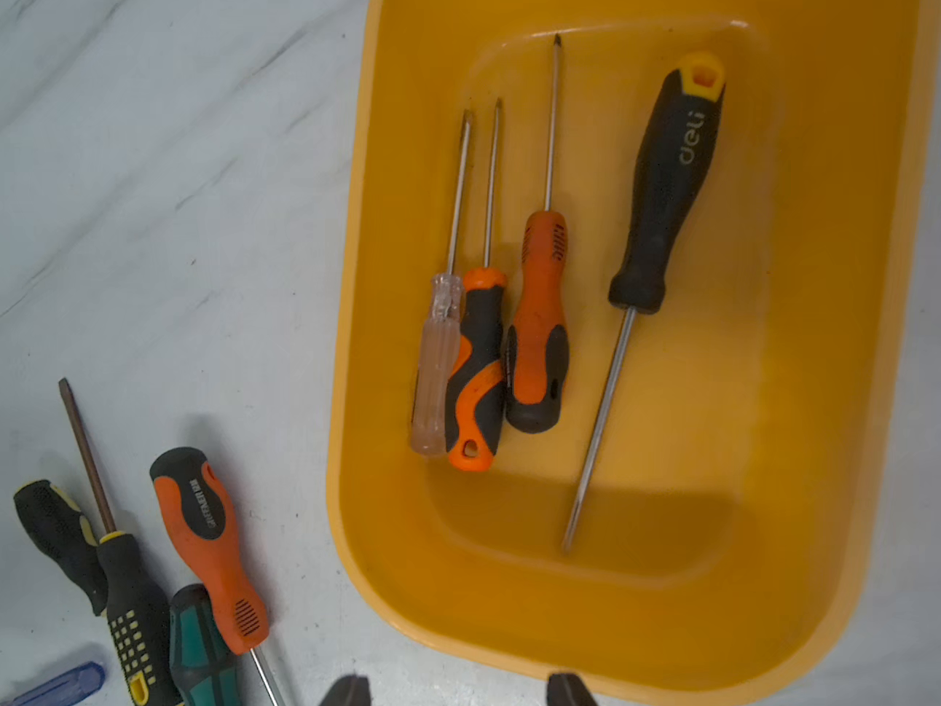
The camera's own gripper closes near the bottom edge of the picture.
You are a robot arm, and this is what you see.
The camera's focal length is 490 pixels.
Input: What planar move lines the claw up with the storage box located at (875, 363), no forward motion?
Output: 10.9 cm to the right, 4.3 cm up
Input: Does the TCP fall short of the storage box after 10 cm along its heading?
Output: no
